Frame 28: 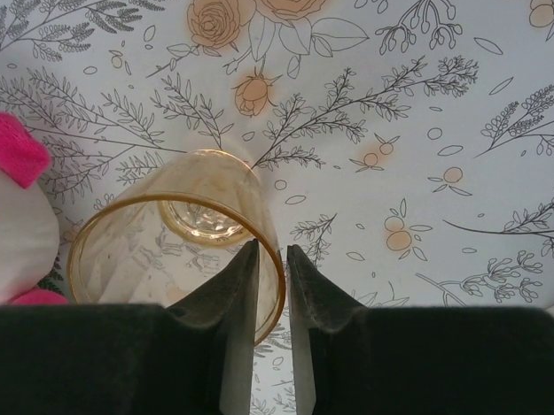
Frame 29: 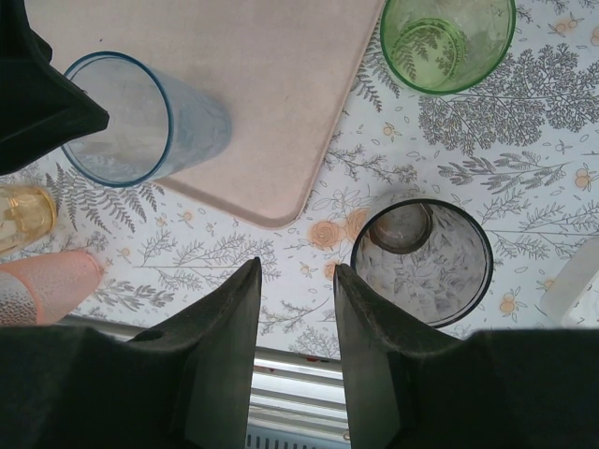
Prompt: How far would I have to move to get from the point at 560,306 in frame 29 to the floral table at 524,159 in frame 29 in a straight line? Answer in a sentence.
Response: It's about 13.4 centimeters.

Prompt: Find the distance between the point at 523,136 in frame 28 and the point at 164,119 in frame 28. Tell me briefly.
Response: Best guess: 17.7 centimeters.

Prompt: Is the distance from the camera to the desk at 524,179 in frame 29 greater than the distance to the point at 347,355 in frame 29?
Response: Yes.

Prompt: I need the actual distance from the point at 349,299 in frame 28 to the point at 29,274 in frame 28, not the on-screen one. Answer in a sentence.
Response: That's roughly 17.2 centimeters.

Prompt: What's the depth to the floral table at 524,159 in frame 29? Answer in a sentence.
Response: The floral table at 524,159 in frame 29 sits about 32.5 centimeters away.

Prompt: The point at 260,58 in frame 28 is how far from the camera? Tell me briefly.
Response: Looks like 16.8 centimeters.

